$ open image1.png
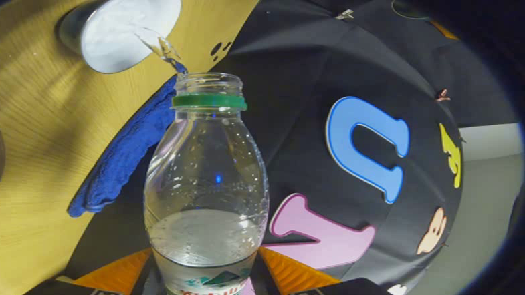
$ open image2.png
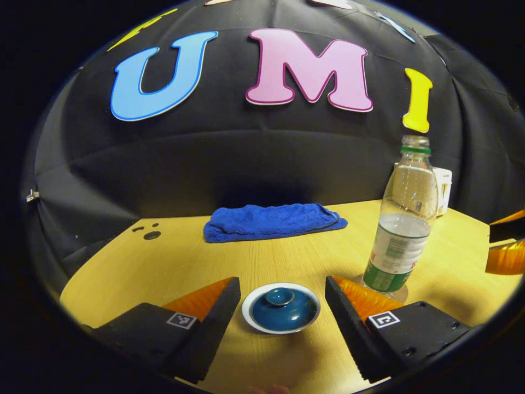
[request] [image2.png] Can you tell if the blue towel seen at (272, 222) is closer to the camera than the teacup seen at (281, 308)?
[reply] No
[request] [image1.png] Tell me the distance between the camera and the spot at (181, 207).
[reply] 8.7 cm
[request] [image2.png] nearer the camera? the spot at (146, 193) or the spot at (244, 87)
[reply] The spot at (244, 87)
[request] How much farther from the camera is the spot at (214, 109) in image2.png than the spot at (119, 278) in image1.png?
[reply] 28.1 cm
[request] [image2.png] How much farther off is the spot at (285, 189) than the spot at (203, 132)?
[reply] 9.9 cm
